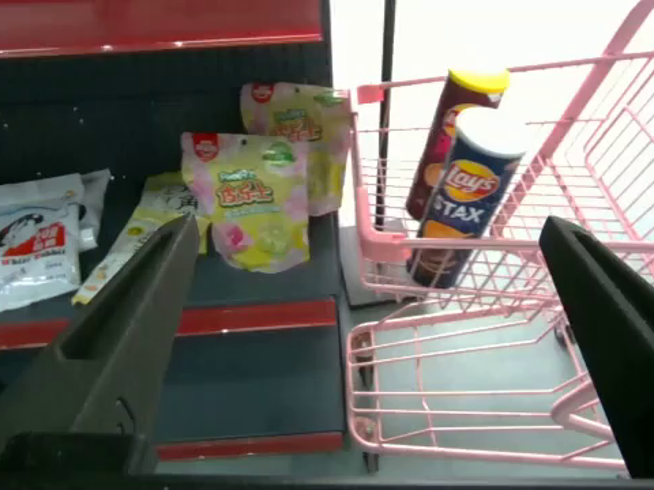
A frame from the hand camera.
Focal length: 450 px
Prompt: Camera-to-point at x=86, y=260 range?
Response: About 0.699 m from the camera.

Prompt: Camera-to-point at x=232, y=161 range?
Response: About 0.588 m from the camera.

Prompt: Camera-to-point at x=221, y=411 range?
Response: About 0.944 m from the camera.

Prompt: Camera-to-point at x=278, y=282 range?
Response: About 0.665 m from the camera.

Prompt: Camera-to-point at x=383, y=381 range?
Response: About 1.103 m from the camera.

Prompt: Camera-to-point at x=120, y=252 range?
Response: About 0.679 m from the camera.

